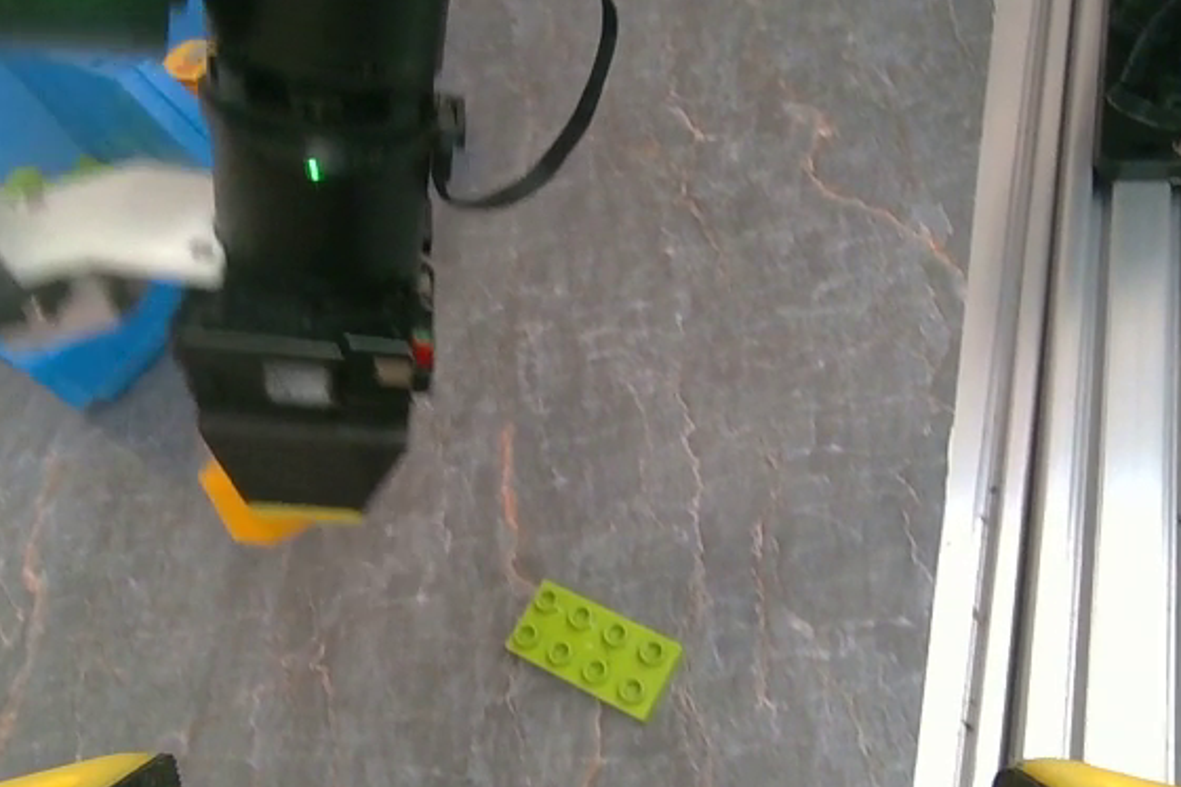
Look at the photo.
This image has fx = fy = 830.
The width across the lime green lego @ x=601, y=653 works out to 3 centimeters.
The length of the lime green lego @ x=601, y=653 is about 6 centimeters.
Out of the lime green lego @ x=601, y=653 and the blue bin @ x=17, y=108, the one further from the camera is the blue bin.
